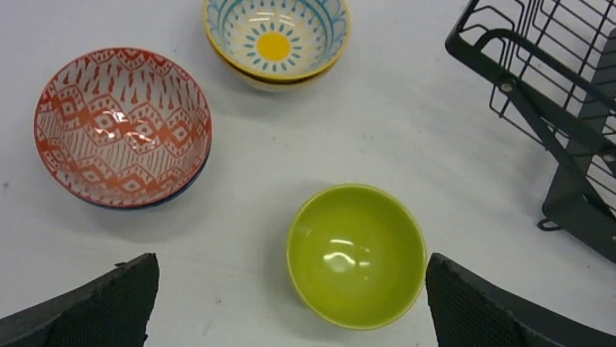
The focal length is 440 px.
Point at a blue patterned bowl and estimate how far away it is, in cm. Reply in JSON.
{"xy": [275, 15], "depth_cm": 41.2}
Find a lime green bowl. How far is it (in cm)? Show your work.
Pixel: (356, 244)
Endpoints: (356, 185), (356, 328)
Span in pixels = 328 - 185 = 143 px
Real span ≈ 10.9 cm
Distance = focal length · real span / span in pixels = 440 · 10.9 / 143 = 33.5 cm
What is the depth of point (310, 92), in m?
0.429
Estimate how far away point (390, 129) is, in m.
0.436
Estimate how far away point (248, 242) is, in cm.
37.6
